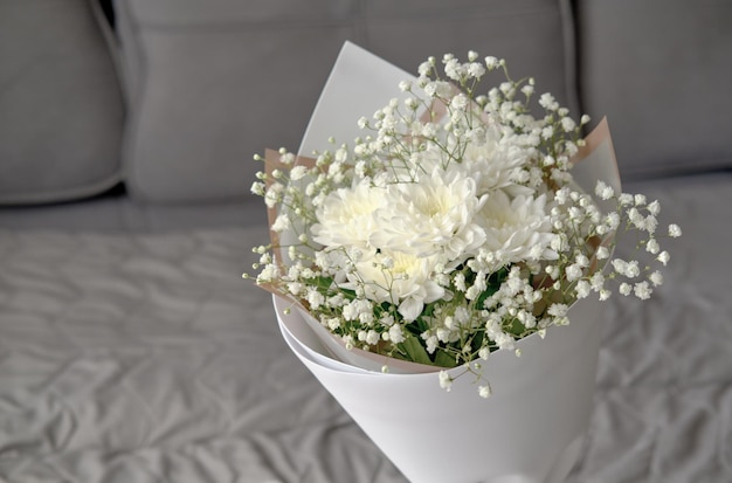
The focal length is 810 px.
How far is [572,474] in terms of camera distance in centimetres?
80

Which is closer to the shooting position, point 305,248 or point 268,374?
point 305,248

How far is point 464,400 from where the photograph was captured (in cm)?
57

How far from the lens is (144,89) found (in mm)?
1304

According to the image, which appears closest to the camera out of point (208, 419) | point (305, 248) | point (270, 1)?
point (305, 248)

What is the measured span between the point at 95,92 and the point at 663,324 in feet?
3.14

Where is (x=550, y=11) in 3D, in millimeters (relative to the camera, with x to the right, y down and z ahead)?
(294, -368, 1288)

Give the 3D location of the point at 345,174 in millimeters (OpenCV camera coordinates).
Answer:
(-17, -55, 666)

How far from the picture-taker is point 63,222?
1.40 meters

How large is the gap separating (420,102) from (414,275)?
0.21 meters

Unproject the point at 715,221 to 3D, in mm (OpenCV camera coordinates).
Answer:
(525, -30, 1211)

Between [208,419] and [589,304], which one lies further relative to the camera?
[208,419]

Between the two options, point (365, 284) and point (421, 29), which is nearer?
point (365, 284)

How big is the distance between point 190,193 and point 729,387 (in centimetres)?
84

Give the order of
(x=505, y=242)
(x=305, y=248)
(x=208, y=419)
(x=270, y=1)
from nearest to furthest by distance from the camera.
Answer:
(x=505, y=242), (x=305, y=248), (x=208, y=419), (x=270, y=1)

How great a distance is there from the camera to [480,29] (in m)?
1.27

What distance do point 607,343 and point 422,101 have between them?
48 centimetres

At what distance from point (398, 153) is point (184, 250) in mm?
702

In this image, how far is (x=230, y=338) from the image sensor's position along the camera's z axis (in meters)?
1.06

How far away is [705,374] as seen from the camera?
36.5 inches

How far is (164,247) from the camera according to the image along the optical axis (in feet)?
4.14

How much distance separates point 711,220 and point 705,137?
177 mm

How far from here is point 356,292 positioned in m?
0.58
